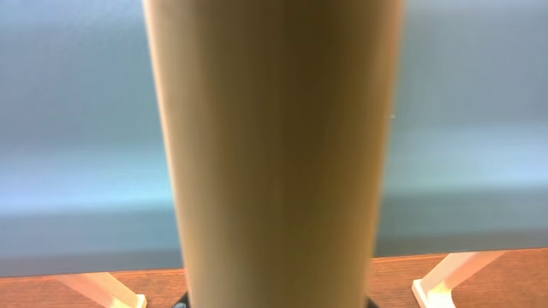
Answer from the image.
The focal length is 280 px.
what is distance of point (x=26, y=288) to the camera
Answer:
About 29.3 centimeters.
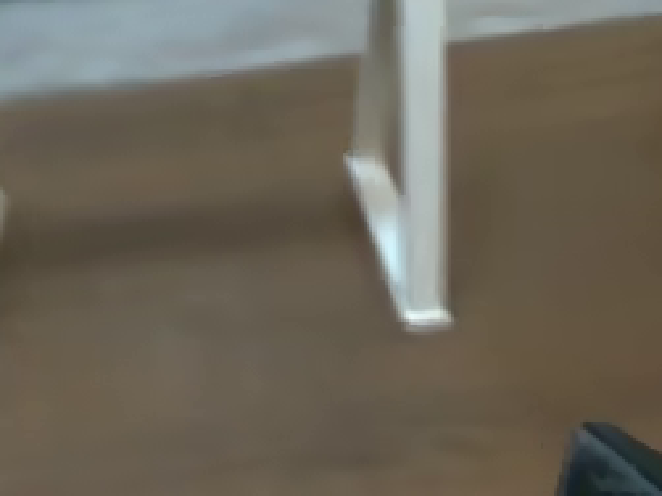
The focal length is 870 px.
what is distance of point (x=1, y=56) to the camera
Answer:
About 68.7 centimeters.
